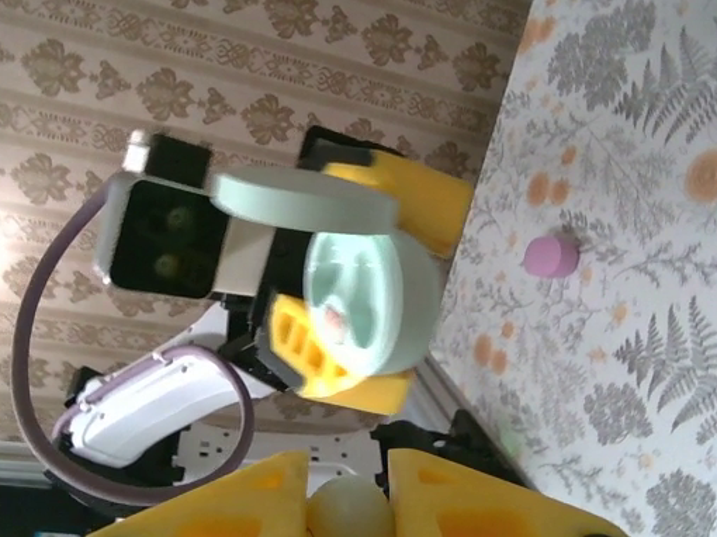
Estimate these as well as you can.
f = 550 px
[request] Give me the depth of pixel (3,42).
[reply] 640 millimetres
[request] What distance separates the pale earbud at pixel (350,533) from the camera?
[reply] 82 millimetres
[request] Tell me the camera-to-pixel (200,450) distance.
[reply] 502 millimetres
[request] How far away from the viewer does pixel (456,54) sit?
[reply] 775 millimetres
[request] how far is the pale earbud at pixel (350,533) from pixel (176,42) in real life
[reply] 724 millimetres
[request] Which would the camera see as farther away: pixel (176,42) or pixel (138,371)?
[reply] pixel (176,42)
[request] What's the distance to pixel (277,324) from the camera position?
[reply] 181 millimetres
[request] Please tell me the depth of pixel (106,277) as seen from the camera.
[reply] 179 millimetres
